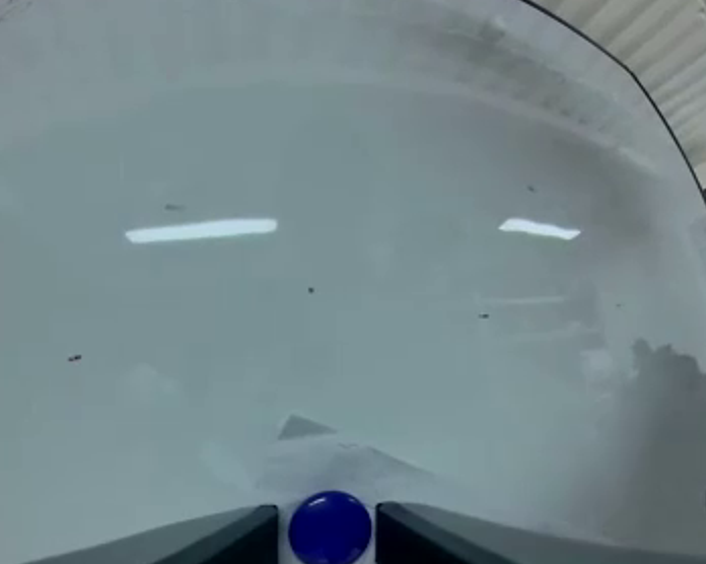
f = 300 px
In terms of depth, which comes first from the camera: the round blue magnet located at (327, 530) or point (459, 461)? the round blue magnet located at (327, 530)
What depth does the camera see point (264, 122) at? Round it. around 0.15 m
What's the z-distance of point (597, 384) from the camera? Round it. around 0.15 m
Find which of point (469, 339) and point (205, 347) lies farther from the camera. point (469, 339)
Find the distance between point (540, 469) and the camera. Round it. around 0.12 m
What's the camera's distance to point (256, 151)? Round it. around 0.14 m
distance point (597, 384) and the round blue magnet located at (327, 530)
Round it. around 0.17 m
